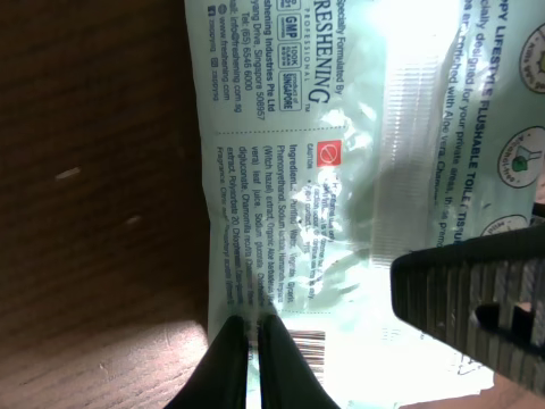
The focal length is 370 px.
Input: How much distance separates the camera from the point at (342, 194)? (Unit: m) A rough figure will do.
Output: roughly 0.08 meters
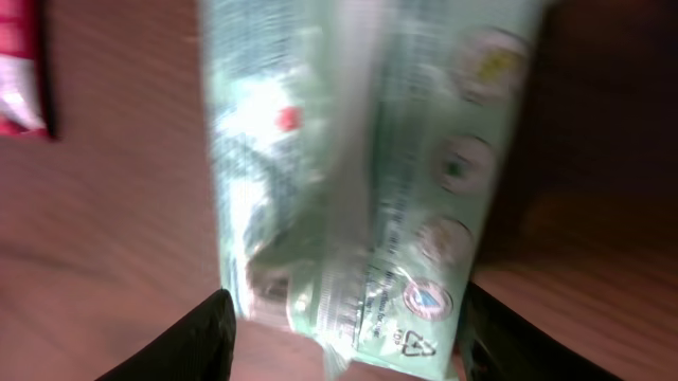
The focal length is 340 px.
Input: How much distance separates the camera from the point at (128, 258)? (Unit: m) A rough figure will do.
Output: roughly 0.15 meters
